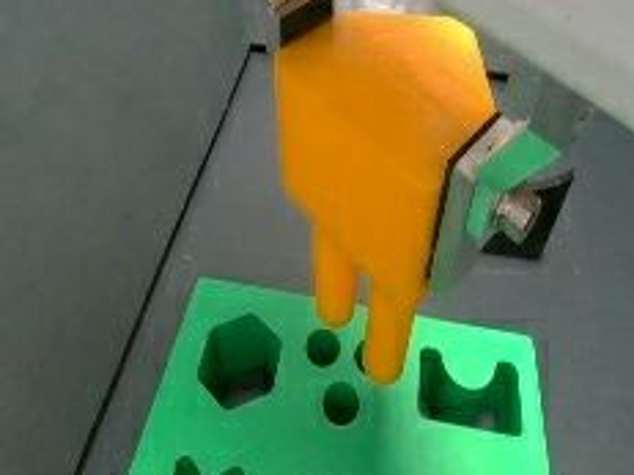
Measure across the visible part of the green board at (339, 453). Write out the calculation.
True size ~ 22.9 cm
Endpoints: (138, 453), (544, 453)
Size in pixels = 544 - 138 = 406 px
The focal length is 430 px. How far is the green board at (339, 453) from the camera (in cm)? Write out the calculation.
Distance from the camera = focal length * true size / size in pixels = 430 * 22.9 / 406 = 24.3 cm
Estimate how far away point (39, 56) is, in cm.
32.0
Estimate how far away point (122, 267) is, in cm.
33.4
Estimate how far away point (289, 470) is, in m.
0.235
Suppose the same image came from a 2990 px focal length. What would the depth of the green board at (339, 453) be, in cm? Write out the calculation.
Distance from the camera = focal length * true size / size in pixels = 2990 * 22.9 / 406 = 168.6 cm
